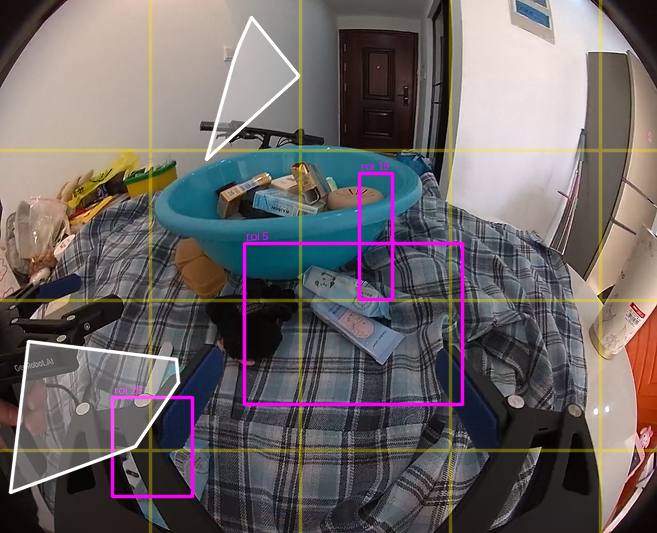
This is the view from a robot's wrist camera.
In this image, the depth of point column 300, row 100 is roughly 7 ft.
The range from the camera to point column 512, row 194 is 4 ft.
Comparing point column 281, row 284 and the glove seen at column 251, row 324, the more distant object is point column 281, row 284.
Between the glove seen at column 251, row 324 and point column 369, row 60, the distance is 14 ft.
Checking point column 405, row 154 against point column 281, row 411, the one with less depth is point column 281, row 411.
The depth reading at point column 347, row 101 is 11 ft.
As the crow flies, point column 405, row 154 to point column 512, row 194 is 5 ft.
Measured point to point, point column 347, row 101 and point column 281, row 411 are 14 ft apart.
